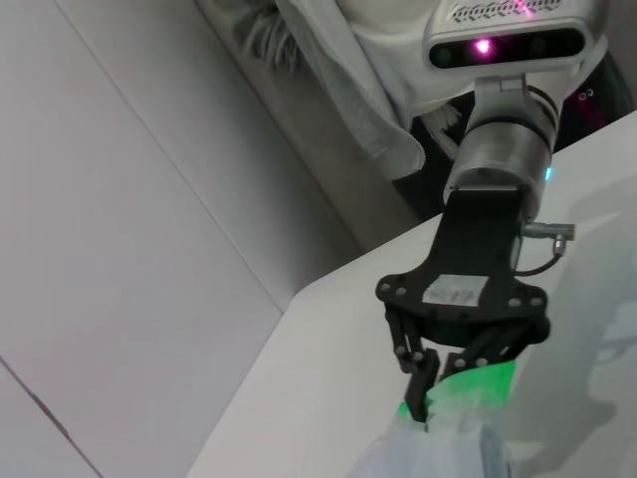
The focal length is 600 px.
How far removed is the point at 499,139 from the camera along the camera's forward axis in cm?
36.2

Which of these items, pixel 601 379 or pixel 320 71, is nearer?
pixel 601 379

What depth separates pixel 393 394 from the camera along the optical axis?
1.598 ft

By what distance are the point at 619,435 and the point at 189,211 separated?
0.599 metres

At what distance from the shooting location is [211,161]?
90.2 centimetres

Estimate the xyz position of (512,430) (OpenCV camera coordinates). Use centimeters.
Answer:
(12.0, 11.3, 36.6)

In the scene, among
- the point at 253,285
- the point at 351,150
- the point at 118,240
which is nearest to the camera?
the point at 118,240

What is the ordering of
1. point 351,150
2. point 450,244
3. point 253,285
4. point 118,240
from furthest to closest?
point 351,150 → point 253,285 → point 118,240 → point 450,244

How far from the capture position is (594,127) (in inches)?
32.48

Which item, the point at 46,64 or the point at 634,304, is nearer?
the point at 634,304

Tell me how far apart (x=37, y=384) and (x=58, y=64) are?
38.5 cm

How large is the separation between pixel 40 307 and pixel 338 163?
73.7cm

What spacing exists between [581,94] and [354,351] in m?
0.480

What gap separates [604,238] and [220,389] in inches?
17.16

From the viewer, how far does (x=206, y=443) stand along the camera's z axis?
25.36 inches

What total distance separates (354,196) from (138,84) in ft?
1.681

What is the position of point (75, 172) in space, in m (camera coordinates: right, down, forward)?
(-0.253, -0.074, 0.655)

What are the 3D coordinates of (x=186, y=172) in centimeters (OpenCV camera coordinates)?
(-17.2, -9.5, 83.6)

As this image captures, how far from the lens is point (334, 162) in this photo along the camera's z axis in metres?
1.189

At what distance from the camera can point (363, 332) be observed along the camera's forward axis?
640 millimetres

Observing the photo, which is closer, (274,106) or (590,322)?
(590,322)

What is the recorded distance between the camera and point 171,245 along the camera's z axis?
740 mm

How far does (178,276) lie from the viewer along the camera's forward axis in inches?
28.61
